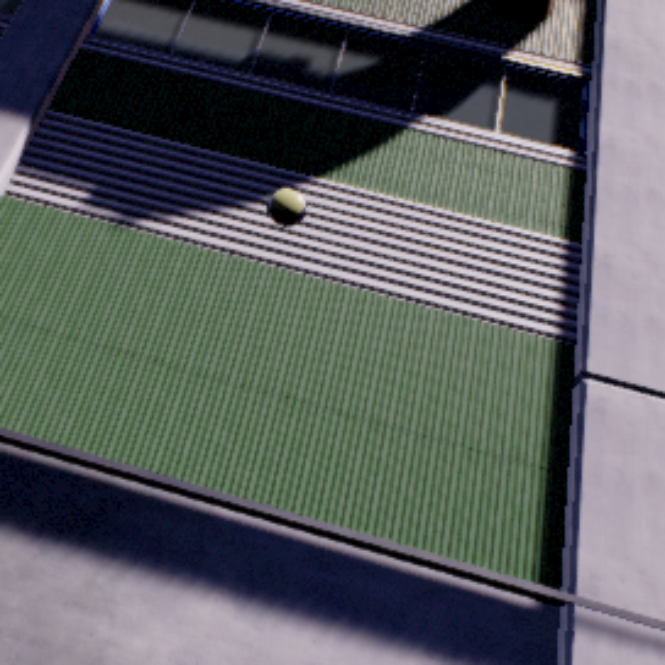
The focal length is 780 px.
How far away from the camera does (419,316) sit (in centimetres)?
934

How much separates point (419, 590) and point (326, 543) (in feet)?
3.20

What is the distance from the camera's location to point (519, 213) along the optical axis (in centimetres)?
1040

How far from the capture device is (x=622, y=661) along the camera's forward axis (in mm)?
7638

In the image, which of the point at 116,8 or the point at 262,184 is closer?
the point at 262,184

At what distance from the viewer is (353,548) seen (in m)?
7.83

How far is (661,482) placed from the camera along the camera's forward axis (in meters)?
8.65

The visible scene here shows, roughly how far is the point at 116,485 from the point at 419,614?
3191mm

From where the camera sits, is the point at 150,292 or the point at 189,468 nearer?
the point at 189,468

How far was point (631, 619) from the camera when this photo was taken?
780 centimetres

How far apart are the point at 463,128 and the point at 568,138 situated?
151cm

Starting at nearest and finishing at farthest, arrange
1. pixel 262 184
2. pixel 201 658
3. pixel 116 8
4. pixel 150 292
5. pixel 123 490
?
1. pixel 201 658
2. pixel 123 490
3. pixel 150 292
4. pixel 262 184
5. pixel 116 8

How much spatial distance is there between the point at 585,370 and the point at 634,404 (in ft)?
1.95

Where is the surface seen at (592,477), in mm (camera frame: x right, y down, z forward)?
(2574, 1492, 8515)

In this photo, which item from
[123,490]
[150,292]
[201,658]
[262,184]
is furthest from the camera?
[262,184]

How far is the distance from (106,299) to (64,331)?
0.61 metres

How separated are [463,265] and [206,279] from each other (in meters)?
3.11

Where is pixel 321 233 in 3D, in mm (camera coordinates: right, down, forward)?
(-189, -1203, 9674)

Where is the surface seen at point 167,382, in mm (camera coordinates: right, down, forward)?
(-1812, 546, 8290)

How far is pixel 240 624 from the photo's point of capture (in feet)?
23.8

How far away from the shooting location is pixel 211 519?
25.2ft

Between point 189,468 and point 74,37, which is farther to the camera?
point 74,37

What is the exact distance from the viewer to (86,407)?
797 centimetres
